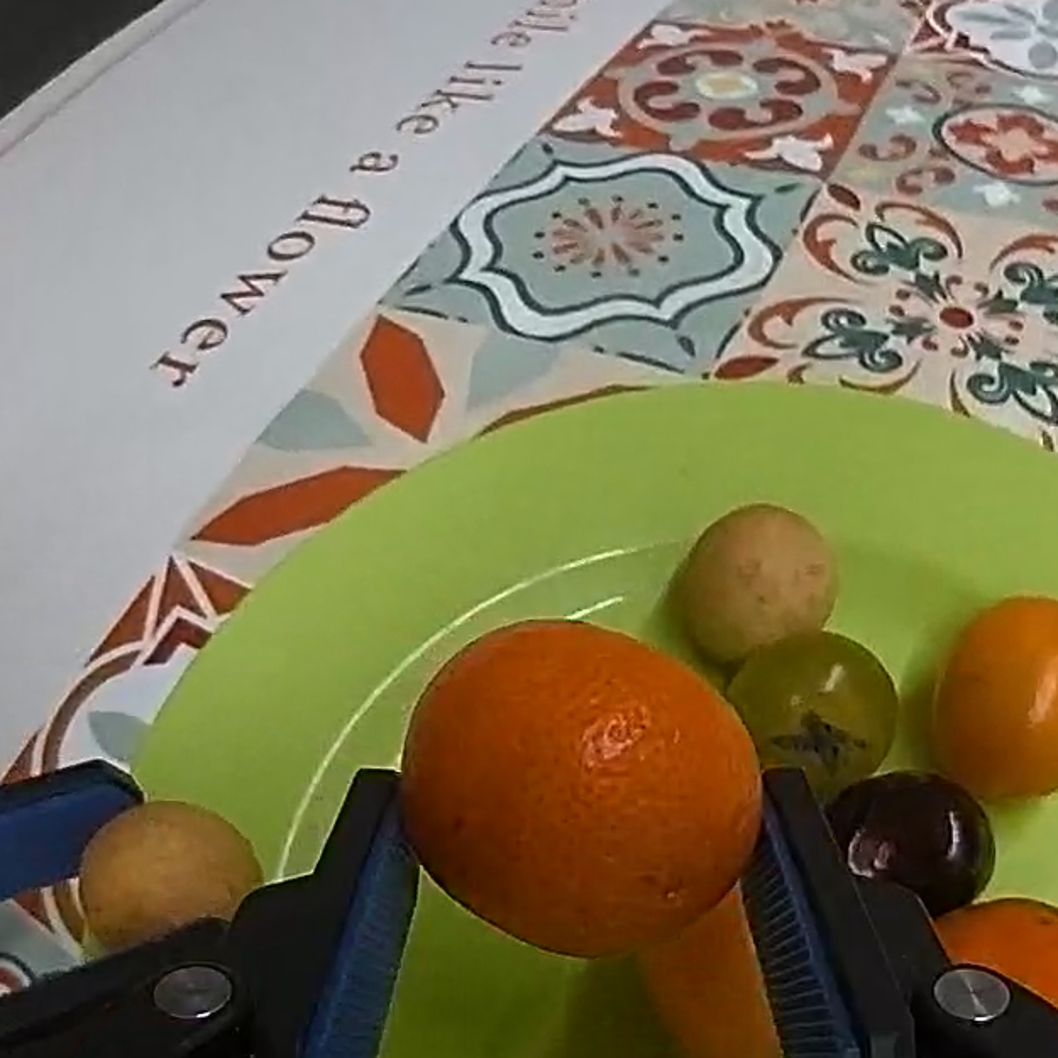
**For a 2 cm opening, is the orange at (578, 781) narrow enough?**
no

**Given the orange at (578, 781) and the tan round fruit at (163, 865), return the one closer to the camera.**
the orange

